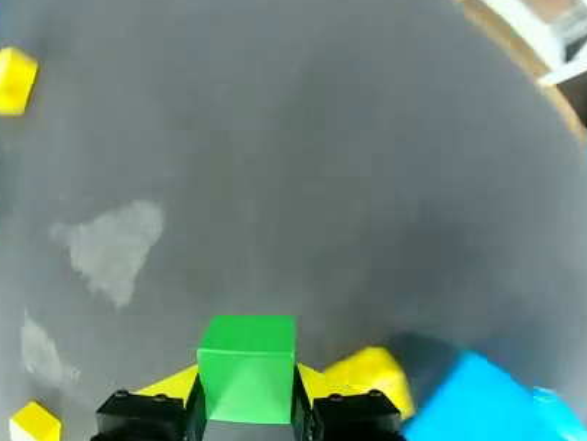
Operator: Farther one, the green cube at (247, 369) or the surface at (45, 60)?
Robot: The surface at (45, 60) is further away.
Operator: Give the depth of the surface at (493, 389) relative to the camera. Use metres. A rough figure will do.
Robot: 0.11 metres from the camera.
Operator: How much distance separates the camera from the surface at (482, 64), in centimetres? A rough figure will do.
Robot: I'd say 14 centimetres.
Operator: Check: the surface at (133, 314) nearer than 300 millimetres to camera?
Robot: yep
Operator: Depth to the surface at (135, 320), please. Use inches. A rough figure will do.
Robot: Roughly 5 inches.
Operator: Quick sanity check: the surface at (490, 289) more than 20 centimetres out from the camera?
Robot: nope
